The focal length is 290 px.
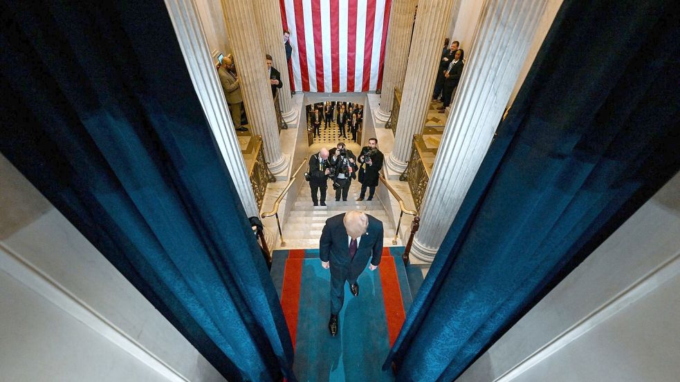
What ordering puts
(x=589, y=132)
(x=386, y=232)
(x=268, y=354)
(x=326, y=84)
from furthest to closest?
(x=326, y=84) > (x=386, y=232) > (x=268, y=354) > (x=589, y=132)

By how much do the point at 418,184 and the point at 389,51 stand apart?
3.71 meters

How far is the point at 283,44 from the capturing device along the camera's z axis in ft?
21.4

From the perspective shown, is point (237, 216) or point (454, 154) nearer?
point (237, 216)

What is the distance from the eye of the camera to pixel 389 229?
17.2ft

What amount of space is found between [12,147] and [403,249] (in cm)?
421

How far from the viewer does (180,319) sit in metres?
1.61

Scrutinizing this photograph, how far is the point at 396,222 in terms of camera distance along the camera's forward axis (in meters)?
5.17

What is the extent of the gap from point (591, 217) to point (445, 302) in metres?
0.86

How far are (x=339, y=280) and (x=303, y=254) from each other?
138 centimetres

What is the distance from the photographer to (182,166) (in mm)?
1080

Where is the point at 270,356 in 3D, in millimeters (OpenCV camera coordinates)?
(-559, 1329, 2354)

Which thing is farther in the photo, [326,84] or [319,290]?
[326,84]

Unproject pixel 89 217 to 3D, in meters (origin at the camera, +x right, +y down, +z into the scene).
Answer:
(-0.87, 0.09, 1.02)

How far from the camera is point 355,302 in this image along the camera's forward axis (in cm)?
345

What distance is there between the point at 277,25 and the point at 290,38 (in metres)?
0.94

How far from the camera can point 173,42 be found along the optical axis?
88 cm

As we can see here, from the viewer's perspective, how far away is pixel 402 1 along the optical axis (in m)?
6.25

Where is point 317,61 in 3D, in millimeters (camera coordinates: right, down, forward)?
(-565, -3322, 7512)

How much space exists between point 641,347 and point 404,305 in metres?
2.76

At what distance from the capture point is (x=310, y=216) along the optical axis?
19.8 feet

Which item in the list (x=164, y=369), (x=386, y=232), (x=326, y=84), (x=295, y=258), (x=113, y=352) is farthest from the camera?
(x=326, y=84)

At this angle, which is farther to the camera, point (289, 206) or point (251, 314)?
point (289, 206)
